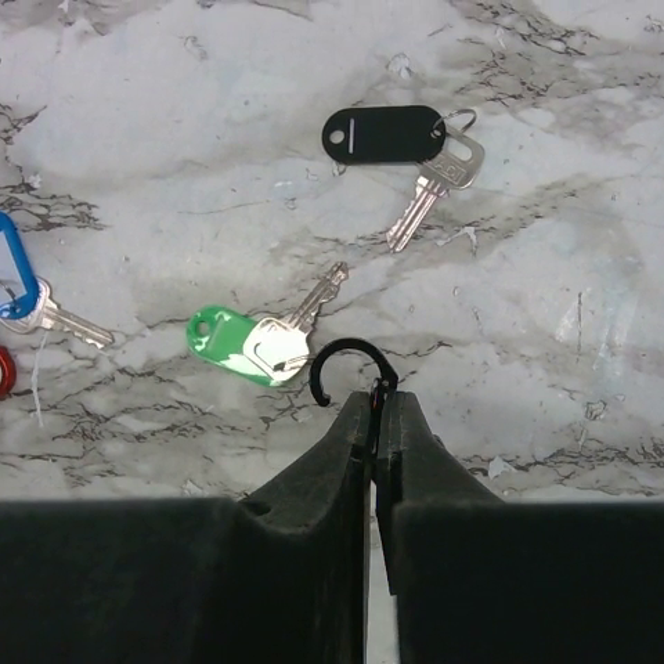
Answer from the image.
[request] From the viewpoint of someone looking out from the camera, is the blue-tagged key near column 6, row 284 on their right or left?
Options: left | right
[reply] left
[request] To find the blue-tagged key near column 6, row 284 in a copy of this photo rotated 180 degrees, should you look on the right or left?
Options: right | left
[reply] right
